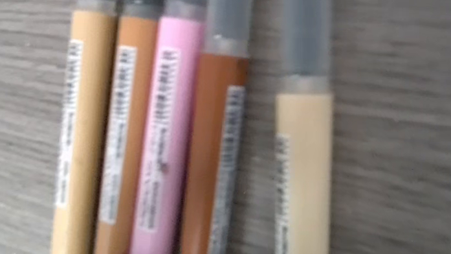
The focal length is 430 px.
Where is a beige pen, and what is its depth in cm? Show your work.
Location: (303, 190)
Endpoints: (276, 174), (331, 175)
Span in pixels = √((331 - 276)² + (175 - 174)²) = 55 px
Actual span ≈ 1.1 cm
Distance = focal length × actual span / span in pixels = 430 × 1.1 / 55 = 8.6 cm
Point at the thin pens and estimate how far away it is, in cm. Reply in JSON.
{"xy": [156, 124], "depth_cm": 10.5}
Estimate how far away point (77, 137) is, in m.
0.12
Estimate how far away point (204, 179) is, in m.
0.10
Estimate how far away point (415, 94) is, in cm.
9.1
